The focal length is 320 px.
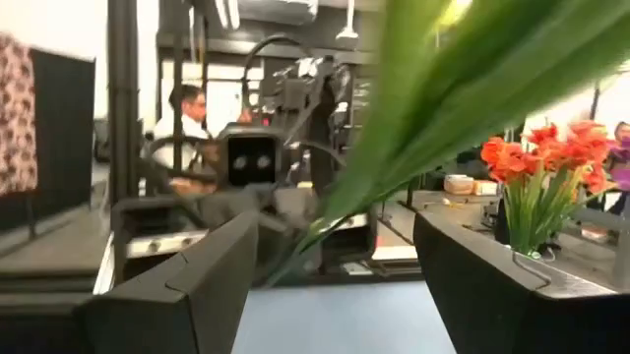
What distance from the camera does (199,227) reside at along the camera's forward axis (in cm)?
21.4

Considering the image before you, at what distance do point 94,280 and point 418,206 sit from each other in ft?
14.63

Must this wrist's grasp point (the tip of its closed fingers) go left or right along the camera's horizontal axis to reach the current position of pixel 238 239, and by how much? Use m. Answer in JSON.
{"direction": "left", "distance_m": 0.030}

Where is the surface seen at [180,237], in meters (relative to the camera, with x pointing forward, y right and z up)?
(0.205, -0.085, -0.040)

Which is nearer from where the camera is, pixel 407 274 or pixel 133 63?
pixel 133 63

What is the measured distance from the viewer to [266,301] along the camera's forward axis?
1.789 ft

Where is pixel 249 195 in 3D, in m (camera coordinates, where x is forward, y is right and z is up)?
(0.211, -0.042, -0.013)

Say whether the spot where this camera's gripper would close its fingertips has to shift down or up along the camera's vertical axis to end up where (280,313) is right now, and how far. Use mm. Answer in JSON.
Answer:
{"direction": "down", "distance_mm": 204}

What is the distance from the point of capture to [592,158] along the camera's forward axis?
39.6cm

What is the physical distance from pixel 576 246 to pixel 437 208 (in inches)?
62.34

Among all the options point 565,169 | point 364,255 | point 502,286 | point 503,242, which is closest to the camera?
point 502,286

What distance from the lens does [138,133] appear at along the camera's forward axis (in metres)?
0.52

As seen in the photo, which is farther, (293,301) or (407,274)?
(407,274)

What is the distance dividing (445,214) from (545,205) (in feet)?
13.22

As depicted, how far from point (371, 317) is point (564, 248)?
11.949 feet

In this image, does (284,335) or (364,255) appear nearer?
(364,255)

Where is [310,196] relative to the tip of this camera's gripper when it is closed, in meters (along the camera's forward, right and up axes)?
(0.121, -0.013, 0.003)

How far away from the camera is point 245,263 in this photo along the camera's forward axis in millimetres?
91

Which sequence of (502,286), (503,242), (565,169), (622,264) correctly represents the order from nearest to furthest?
1. (502,286)
2. (565,169)
3. (622,264)
4. (503,242)

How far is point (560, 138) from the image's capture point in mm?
409

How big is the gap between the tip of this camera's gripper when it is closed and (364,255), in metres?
0.17

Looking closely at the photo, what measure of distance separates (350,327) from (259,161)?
34.9cm

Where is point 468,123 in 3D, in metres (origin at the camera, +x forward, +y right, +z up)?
(0.102, 0.050, 0.017)

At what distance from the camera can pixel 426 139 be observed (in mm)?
108

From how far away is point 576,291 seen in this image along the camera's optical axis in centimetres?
5.7

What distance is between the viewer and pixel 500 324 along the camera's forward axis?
67 mm
